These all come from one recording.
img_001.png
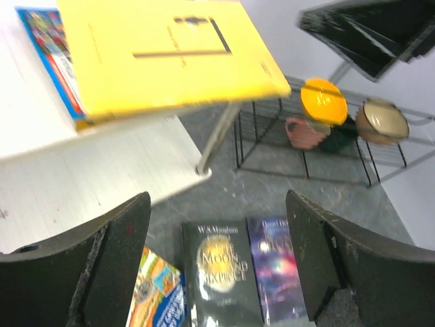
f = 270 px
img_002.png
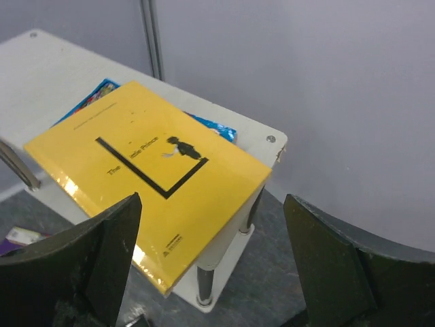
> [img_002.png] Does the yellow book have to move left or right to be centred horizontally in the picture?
right
